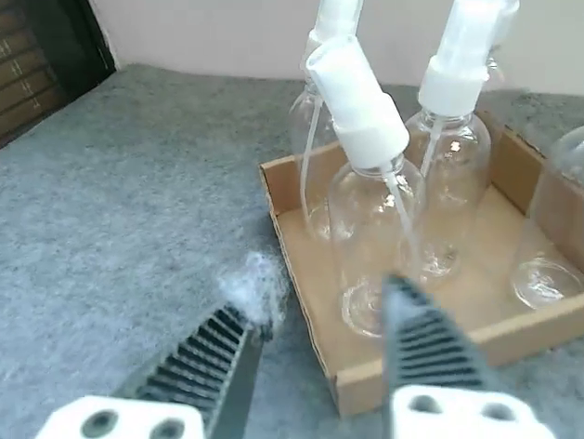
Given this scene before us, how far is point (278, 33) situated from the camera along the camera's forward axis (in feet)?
1.348

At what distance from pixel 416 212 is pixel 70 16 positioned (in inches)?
18.96

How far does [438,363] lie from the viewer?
0.081 meters

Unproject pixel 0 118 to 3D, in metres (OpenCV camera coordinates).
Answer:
(-0.304, -0.105, 0.437)

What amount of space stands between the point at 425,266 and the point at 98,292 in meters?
0.201

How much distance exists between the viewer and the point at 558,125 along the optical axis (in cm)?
31.6

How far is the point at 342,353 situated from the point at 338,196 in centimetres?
8.8

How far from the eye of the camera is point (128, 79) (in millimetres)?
496

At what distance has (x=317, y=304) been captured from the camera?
23.3cm

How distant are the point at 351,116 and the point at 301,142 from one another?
94 millimetres

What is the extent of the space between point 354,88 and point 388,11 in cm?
27.1

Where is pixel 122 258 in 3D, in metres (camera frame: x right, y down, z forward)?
(-0.116, 0.026, 0.286)

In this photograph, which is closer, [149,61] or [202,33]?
[202,33]

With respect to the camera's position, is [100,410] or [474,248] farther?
[474,248]

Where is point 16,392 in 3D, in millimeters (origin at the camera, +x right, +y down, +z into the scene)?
(-148, 93, 225)

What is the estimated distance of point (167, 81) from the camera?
0.479m

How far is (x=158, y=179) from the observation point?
346 millimetres

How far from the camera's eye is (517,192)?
0.850ft

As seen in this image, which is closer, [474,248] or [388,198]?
[388,198]

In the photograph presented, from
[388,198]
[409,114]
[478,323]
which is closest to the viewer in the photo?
[388,198]

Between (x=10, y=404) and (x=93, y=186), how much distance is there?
18.2 centimetres

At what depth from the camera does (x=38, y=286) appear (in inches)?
10.96

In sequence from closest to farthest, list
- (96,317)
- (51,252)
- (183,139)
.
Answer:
(96,317) < (51,252) < (183,139)
